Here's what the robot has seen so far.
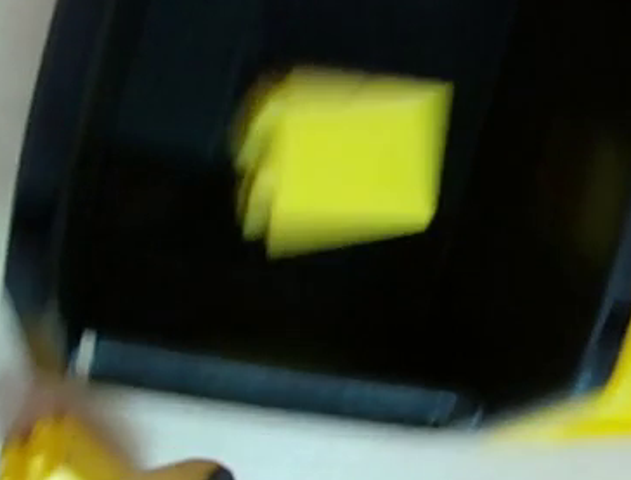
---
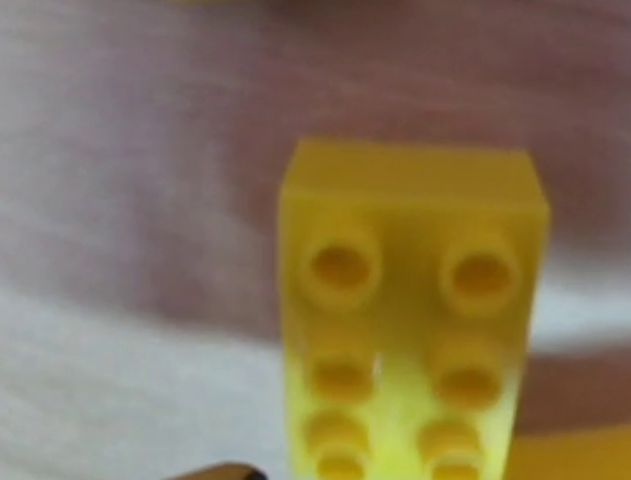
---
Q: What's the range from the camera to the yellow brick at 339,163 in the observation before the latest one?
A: Roughly 163 mm from the viewpoint.
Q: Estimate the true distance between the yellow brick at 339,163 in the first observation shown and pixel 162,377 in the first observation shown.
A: ~64 mm
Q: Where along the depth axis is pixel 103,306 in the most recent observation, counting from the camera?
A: Roughly 119 mm from the viewpoint.
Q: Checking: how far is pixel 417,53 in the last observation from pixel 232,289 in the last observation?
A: About 47 mm apart.
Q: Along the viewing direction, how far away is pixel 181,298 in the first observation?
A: 189 mm.
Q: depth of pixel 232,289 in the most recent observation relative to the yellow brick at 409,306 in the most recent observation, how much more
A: It's 26 mm deeper.
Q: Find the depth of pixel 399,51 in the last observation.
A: The camera is 93 mm from pixel 399,51 in the last observation.
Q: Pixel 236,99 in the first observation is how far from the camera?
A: That's 187 mm.
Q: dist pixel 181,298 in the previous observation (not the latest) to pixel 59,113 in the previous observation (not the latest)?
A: I get 89 mm.
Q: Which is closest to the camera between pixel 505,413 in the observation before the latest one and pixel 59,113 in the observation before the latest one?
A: That's pixel 59,113 in the observation before the latest one.
